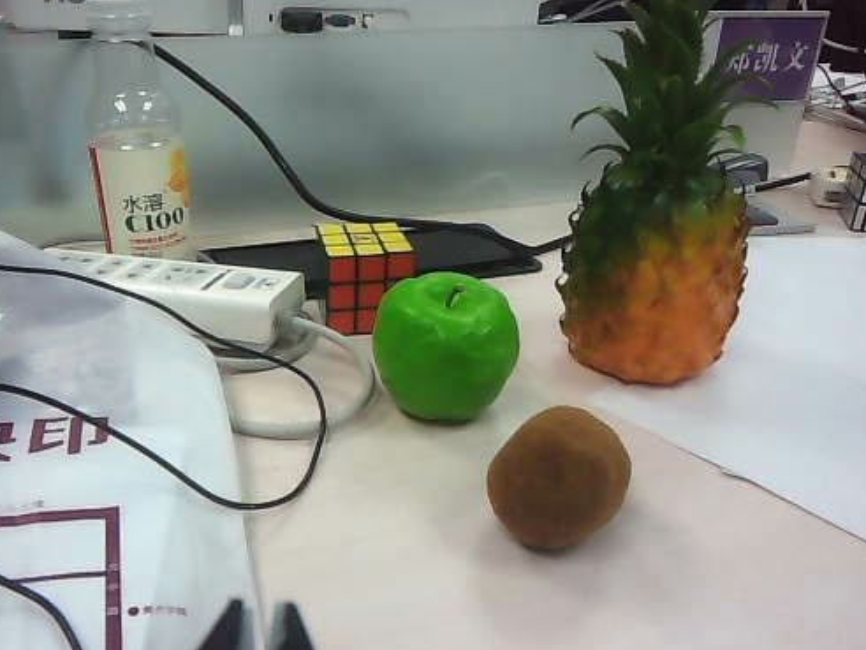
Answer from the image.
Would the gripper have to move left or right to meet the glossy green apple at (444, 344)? right
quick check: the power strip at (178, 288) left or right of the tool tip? left
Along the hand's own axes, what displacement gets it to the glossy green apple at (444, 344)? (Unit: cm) right 5.8 cm, down 13.6 cm, forward 27.2 cm
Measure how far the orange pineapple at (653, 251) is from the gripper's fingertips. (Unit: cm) 37.7 cm
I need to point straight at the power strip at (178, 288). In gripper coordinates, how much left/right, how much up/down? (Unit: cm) left 9.3 cm, down 15.4 cm
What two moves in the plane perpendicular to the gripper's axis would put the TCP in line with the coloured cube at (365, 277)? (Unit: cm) right 2.1 cm, down 15.6 cm
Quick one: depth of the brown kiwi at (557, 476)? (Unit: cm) 32.4 cm
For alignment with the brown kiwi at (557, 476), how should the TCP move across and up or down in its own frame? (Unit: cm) right 9.5 cm, down 14.2 cm
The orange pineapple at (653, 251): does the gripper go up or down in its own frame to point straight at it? down
